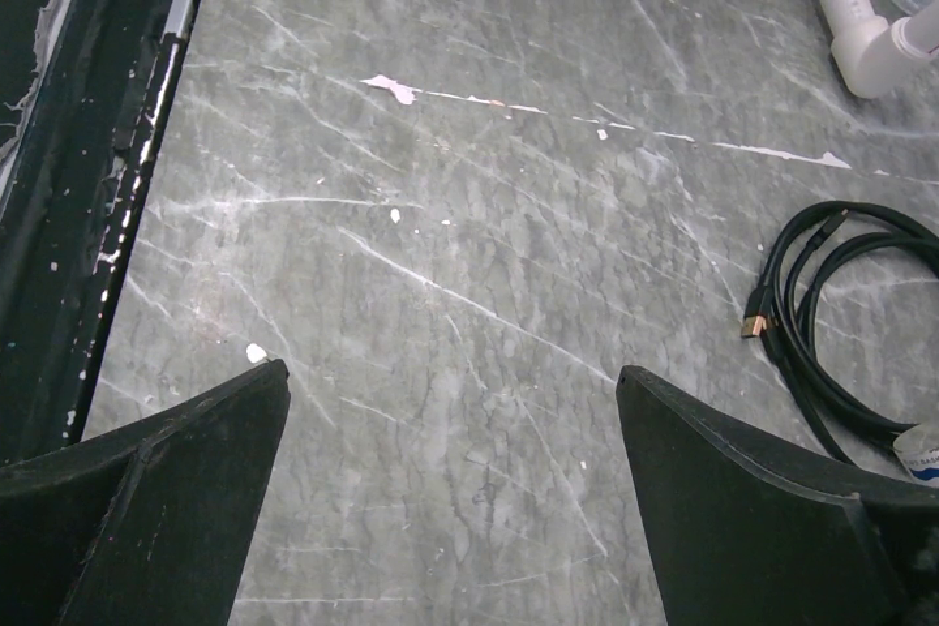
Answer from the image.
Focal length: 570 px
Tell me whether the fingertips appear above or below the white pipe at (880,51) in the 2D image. below
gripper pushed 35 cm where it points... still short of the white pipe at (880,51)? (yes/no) no
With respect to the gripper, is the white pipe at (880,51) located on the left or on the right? right
